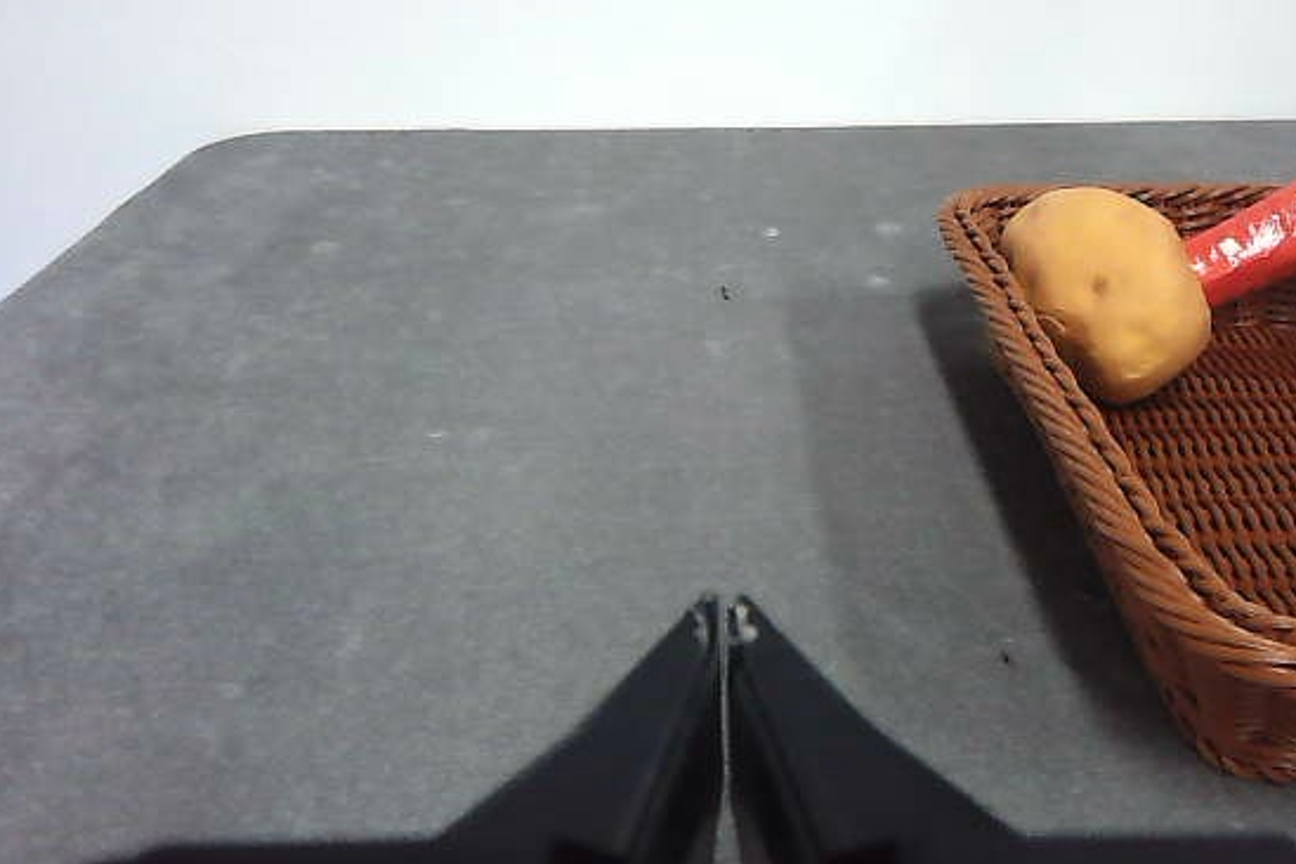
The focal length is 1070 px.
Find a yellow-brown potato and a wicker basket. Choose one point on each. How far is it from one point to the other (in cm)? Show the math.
Yellow-brown potato: at (1096, 260), depth ≈ 37.6 cm
Wicker basket: at (1268, 508), depth ≈ 34.5 cm
Difference across the image ≈ 9.5 cm
Depth difference = 37.6 − 34.5 = 3.1 cm
Straight-line distance = √(difference across the image² + depth difference²) = √(9.5² + 3.1²) = 10.0 cm
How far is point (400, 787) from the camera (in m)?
0.26
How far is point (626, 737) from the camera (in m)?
0.09
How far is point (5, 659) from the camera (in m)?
0.30
